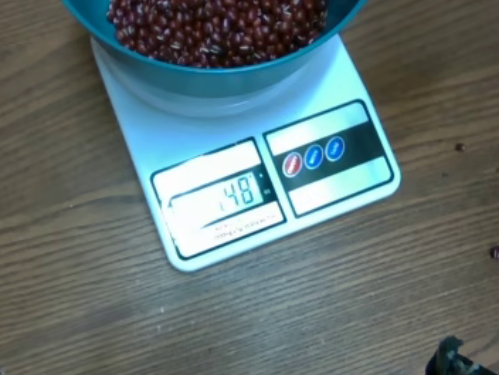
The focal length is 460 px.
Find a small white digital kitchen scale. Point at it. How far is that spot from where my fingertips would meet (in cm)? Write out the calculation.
Where the fingertips would meet: at (208, 373), depth ≈ 9.5 cm
Small white digital kitchen scale: at (260, 164), depth ≈ 28.0 cm
Forward = object depth - fingertip depth = 28.0 - 9.5 = 18.5 cm
Right of the fingertips ≈ 2.9 cm
Down from the fingertips ≈ -6.1 cm
Straight-line distance = √(forward² + right² + down²) = √(18.5² + 2.9² + (-6.1)²) = 19.7 cm
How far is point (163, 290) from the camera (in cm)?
28.2
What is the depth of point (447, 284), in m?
0.284
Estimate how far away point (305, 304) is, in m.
0.281
